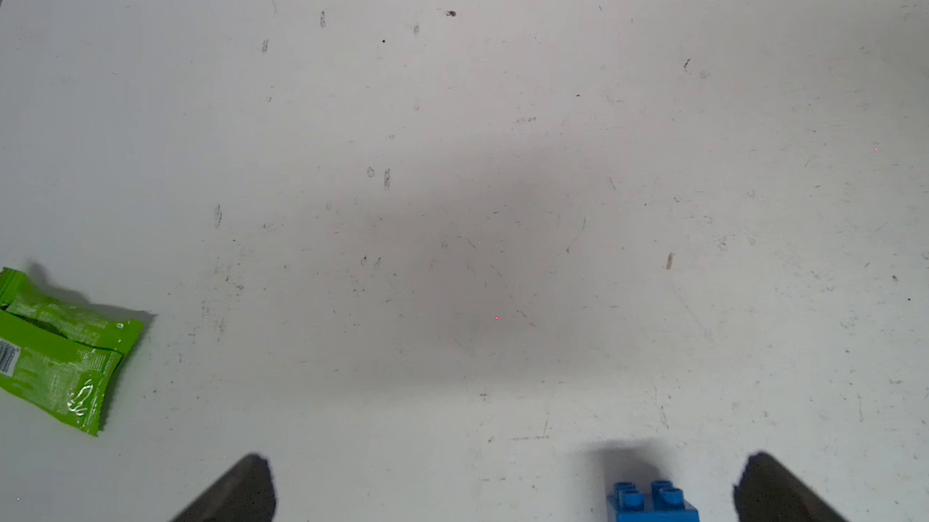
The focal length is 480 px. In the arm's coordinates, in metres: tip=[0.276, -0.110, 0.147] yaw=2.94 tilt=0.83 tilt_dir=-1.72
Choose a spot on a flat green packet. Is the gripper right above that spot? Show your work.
Flat green packet: pixel (49, 351)
Spot straight below the gripper: (518, 432)
Offset right in the picture: about -0.234 m
Offset up in the picture: about 0.035 m
Picture right, in the arm's axes = (cos(yaw), sin(yaw)) = (cos(2.94), sin(2.94)) = (-0.980, 0.200)
Picture up, in the arm's axes = (-sin(yaw), cos(yaw)) = (-0.200, -0.980)
Move = offset right * picture right + offset up * picture up = -0.234 * (-0.980, 0.200) + 0.035 * (-0.200, -0.980) = (0.222, -0.081) m
Target = tip + move = (0.276, -0.110) + (0.222, -0.081) = (0.498, -0.191) m
Distance to move = sqrt(0.222^2 + (-0.081)^2) = 0.236 m
Lined up (within 0.02 m)? 0.236 >= 0.02, so no
